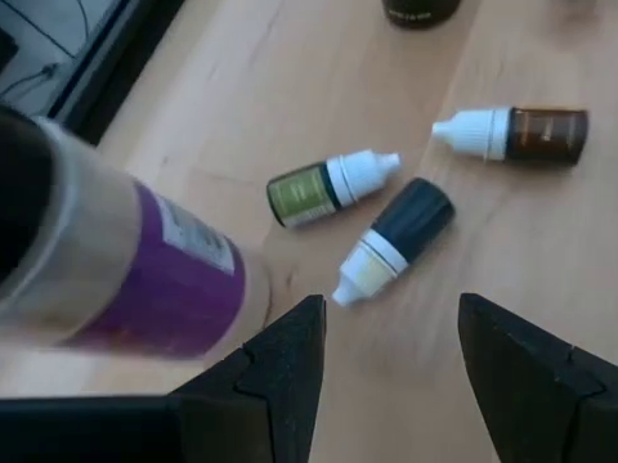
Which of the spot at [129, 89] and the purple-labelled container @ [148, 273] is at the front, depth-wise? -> The purple-labelled container @ [148, 273]
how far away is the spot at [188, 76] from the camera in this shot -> 8.3 in
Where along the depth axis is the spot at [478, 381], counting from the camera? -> 3.5 in
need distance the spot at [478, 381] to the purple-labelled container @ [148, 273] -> 3.1 in
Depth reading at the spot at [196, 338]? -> 4.8 in
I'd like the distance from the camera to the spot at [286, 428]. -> 2.7 in
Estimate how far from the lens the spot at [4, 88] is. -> 72.2 in
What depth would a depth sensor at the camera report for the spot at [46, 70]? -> 70.0 in
